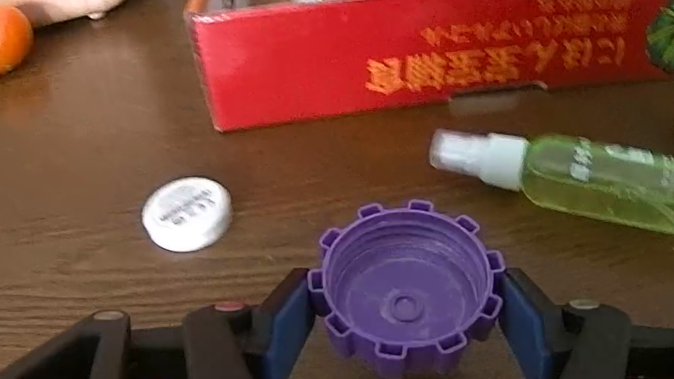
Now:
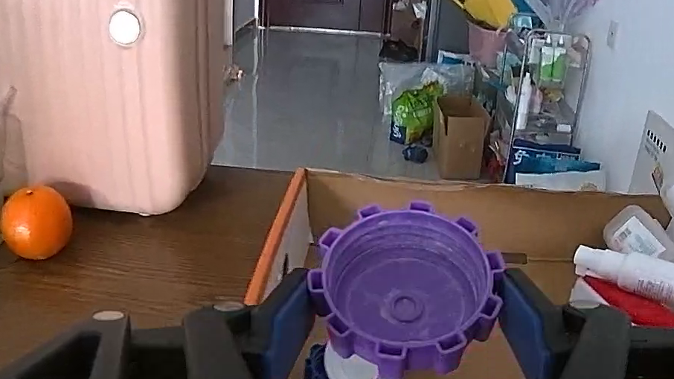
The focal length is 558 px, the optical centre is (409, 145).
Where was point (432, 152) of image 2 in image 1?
out of view
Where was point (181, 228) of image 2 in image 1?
[131, 15]
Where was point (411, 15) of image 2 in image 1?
out of view
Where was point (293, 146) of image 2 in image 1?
hidden
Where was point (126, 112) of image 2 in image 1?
out of view
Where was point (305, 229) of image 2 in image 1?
out of view
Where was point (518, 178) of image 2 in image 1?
out of view
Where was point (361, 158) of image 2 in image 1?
hidden
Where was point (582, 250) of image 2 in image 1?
out of view
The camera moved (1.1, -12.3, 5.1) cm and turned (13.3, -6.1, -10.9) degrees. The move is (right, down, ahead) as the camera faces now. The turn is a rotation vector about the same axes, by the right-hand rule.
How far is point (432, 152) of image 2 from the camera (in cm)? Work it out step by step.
Match in image 1: out of view, so can't triangulate
Depth: about 251.7 cm
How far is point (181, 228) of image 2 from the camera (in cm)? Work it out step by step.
Match in image 1: (131, 15)
Lens distortion: too large to triangulate
Depth: about 45.5 cm
